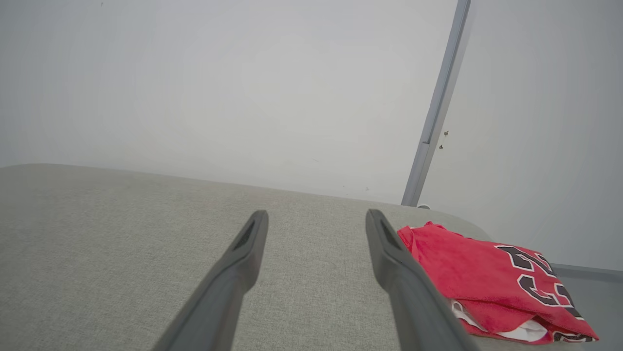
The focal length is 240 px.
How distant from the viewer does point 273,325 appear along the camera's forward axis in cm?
22.9

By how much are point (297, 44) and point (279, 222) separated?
40.0cm

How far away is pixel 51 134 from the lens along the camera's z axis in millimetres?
659

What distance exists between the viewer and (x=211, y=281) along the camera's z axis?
0.07 m

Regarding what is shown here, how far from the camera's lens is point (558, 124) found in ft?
2.03

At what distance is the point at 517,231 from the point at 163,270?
960 mm

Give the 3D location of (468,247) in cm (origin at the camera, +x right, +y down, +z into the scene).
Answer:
(19.2, 8.7, 29.0)

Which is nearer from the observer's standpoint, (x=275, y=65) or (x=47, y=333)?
(x=47, y=333)

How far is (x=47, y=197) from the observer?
389 millimetres

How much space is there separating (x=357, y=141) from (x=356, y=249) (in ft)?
1.13

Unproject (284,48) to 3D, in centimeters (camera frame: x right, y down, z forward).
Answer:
(-5.9, -29.0, 53.8)

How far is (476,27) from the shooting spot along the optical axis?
540 mm

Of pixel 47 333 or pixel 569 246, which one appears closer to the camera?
pixel 47 333

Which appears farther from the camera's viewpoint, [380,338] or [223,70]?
[223,70]

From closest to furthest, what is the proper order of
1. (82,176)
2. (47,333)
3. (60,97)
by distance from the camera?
(47,333) < (82,176) < (60,97)

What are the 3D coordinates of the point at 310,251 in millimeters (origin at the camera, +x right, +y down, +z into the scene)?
(0, 100, 321)

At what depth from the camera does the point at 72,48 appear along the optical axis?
0.56 meters

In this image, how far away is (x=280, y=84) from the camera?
0.57 m

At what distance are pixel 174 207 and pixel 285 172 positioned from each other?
0.33 metres

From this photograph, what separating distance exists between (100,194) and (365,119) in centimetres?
56.1

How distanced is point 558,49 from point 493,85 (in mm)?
166

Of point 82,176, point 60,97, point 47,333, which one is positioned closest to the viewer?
point 47,333

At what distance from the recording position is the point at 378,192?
2.197 ft
